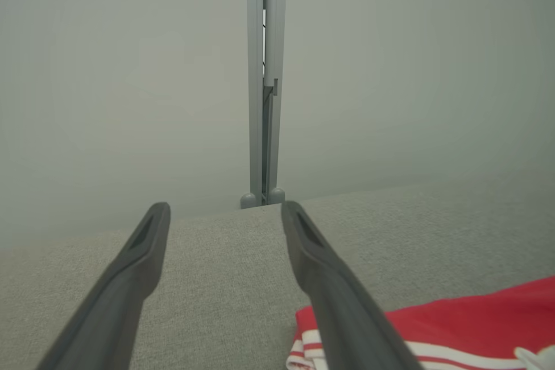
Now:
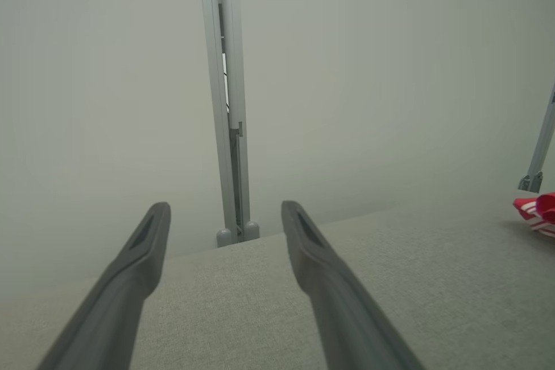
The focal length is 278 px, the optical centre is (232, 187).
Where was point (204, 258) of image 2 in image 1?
[235, 216]
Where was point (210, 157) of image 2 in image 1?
[241, 116]
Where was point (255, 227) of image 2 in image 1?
[281, 194]
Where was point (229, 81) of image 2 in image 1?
[267, 35]
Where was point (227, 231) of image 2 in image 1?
[251, 196]
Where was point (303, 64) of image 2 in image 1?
[350, 18]
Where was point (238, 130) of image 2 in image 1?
[273, 87]
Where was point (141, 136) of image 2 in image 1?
[170, 89]
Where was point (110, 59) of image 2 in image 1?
[142, 1]
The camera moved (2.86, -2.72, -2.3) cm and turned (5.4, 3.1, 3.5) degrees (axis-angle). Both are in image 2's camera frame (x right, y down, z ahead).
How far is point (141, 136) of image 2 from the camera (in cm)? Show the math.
Same point in image 1: (170, 89)
Lens distortion: small
With the camera's turn undone = (170, 89) rotated by (-5.4, -3.1, -3.5) degrees = (151, 121)
Disparity in y = 121 - 136 = -15 px
Pixels from centre = 121 - 187 = -66 px
Depth = (focal length * move down - pixels from centre * move ahead) / disparity = (278 * (-2.72) - (-66) * (-2.3)) / (-15) = (-756.16 - 151.8) / (-15) = -907.96 / (-15) = 60.5 cm
